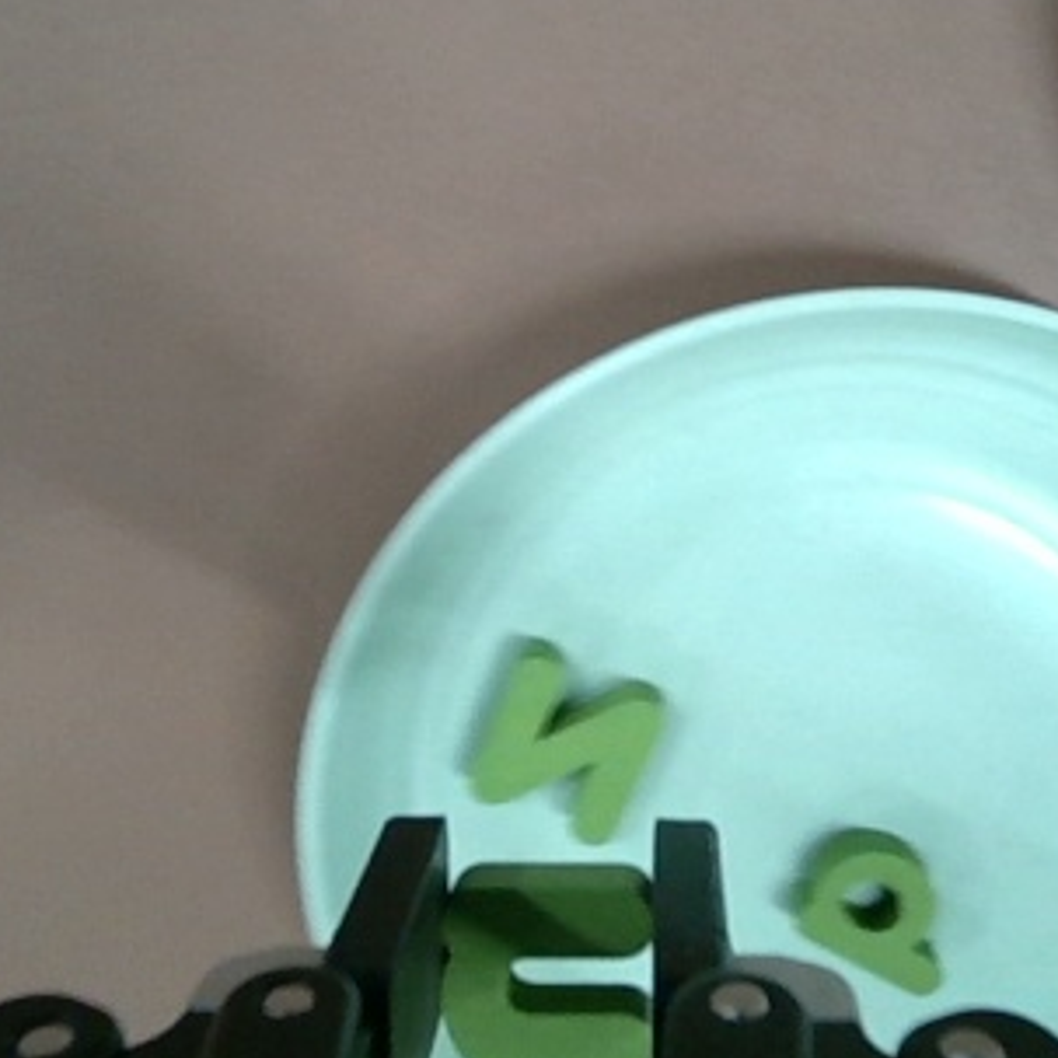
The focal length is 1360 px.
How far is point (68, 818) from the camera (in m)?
0.265
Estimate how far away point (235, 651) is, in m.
0.257
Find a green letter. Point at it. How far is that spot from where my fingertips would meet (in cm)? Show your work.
Where the fingertips would meet: pixel (547, 938), depth ≈ 16.4 cm
Green letter: pixel (539, 741), depth ≈ 24.6 cm
Ahead = object depth - fingertip depth = 24.6 - 16.4 = 8.2 cm
Right of the fingertips ≈ -0.7 cm
Down from the fingertips ≈ -0.5 cm
Distance = √(ahead² + right² + down²) = √(8.2² + (-0.7)² + (-0.5)²) = 8.2 cm
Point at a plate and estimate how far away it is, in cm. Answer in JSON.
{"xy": [958, 577], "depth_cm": 24.8}
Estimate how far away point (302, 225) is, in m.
0.239
